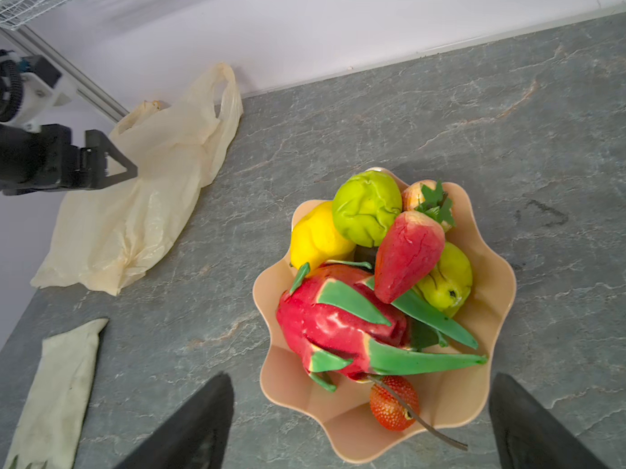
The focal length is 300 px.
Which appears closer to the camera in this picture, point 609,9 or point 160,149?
point 609,9

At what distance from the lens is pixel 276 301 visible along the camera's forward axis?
345mm

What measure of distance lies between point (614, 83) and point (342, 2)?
40.2 centimetres

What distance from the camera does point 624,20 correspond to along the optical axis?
1.095ft

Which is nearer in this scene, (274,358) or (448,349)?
(448,349)

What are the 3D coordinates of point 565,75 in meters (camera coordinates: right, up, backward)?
(0.332, 0.196, -0.343)

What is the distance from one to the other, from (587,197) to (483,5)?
1.055 ft

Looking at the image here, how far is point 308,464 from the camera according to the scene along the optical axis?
0.310m

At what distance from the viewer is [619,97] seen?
0.299 m

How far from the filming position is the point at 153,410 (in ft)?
1.404

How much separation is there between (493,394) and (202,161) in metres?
0.588

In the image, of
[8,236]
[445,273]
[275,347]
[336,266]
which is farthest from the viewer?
[8,236]

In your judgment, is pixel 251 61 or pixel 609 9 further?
pixel 251 61

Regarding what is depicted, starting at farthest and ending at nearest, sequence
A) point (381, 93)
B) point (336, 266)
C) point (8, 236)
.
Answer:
point (8, 236) → point (381, 93) → point (336, 266)

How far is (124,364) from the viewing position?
48.9cm

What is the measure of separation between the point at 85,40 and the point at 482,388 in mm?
913

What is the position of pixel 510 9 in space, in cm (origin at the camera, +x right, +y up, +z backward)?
(29.8, 31.9, -40.2)

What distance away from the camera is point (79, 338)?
1.821 feet

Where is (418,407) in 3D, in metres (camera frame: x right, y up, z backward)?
(0.083, -0.125, -0.231)

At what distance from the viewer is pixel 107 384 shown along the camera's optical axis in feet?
1.600

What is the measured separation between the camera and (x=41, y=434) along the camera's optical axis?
1.631ft

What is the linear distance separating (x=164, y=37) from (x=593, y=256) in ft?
2.556

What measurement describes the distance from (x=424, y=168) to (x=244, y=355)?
31.9 centimetres
